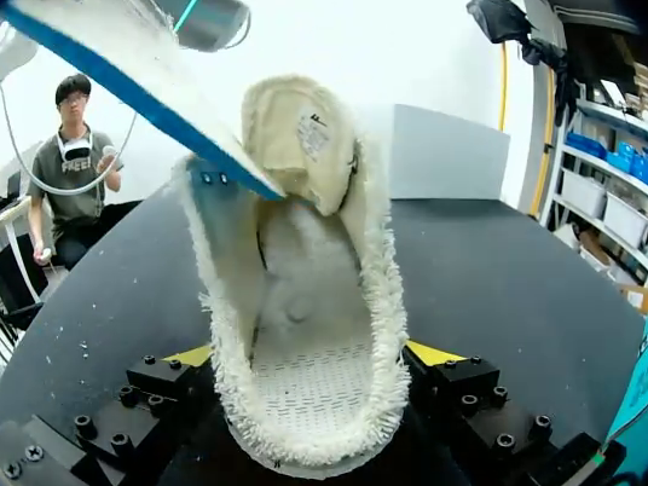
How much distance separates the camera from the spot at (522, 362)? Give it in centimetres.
Around 11.1 centimetres.

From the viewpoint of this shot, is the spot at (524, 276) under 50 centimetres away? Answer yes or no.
Yes.

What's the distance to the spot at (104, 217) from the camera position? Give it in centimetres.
Around 90.2 centimetres.

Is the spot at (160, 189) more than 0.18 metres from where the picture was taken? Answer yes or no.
Yes.

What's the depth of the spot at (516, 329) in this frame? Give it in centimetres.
Around 13.7 centimetres.

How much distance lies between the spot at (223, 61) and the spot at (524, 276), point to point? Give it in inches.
Around 63.3 inches.

